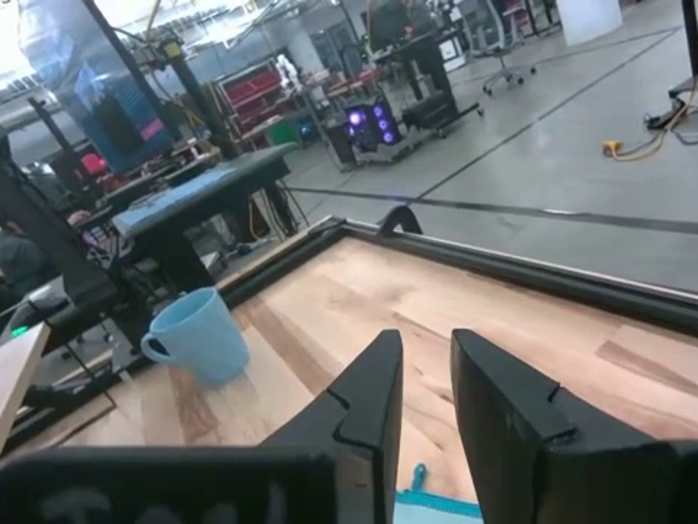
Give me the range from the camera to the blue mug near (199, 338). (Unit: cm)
55.9 centimetres
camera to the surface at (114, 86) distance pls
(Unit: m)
1.026 metres
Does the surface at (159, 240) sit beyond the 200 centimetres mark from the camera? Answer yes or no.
no
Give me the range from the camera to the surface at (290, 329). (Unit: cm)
63.1 centimetres
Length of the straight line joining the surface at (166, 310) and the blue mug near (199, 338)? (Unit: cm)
7.6 centimetres
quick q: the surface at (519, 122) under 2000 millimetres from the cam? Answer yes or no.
no
